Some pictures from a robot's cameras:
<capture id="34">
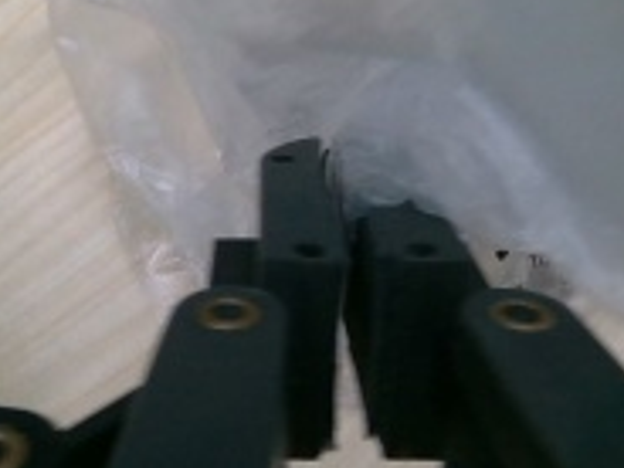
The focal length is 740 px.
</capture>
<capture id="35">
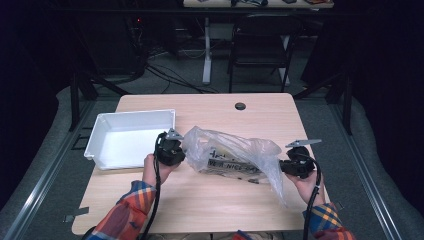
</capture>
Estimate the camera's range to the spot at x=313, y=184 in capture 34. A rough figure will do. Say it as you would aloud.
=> Ten centimetres.
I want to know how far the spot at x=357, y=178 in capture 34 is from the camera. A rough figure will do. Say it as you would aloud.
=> Eleven centimetres.
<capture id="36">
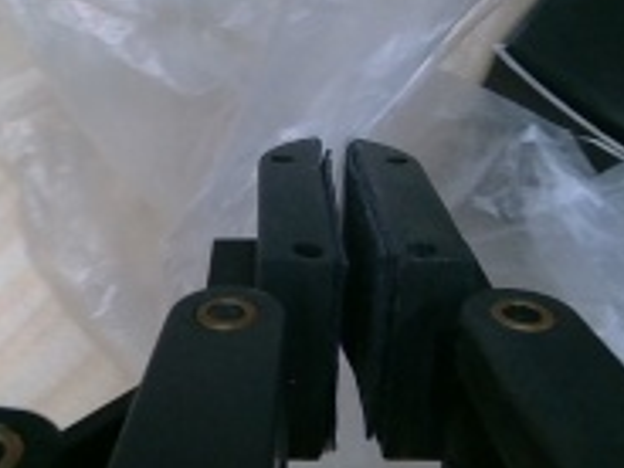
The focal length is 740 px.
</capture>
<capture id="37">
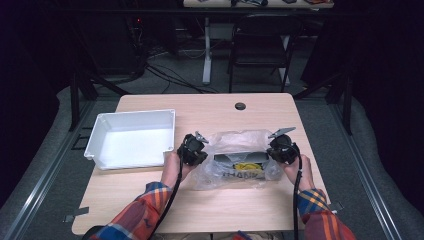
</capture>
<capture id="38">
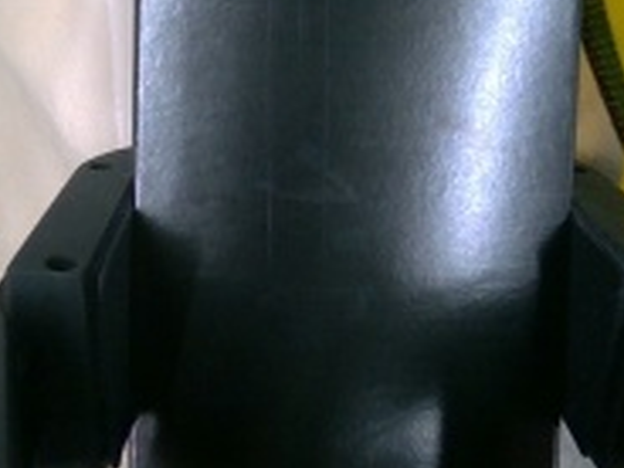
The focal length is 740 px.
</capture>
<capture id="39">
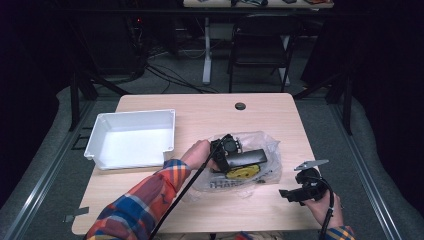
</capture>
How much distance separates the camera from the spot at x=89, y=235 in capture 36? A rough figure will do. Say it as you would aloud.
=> Fifteen centimetres.
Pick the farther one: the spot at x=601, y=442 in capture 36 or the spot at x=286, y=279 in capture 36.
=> The spot at x=286, y=279 in capture 36.
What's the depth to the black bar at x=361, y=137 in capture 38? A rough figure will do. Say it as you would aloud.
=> Nine centimetres.
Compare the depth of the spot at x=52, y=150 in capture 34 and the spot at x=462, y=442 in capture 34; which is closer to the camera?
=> The spot at x=462, y=442 in capture 34.
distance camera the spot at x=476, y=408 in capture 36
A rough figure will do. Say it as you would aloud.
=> Seven centimetres.
